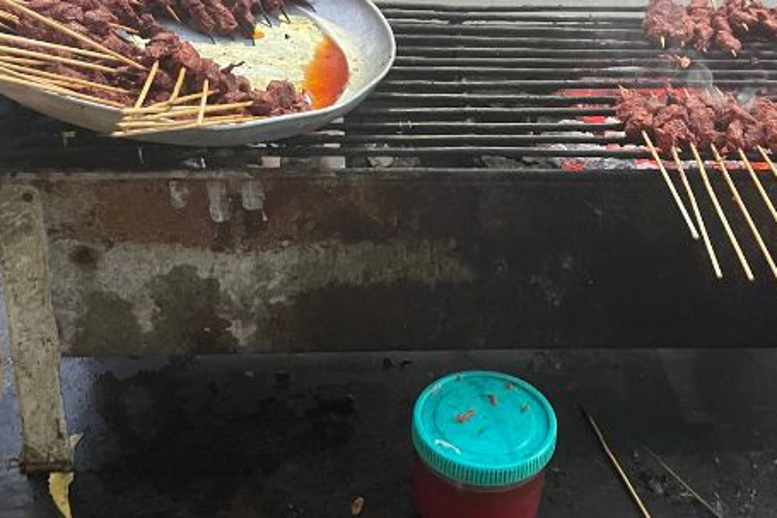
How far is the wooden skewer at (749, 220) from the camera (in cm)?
221.9
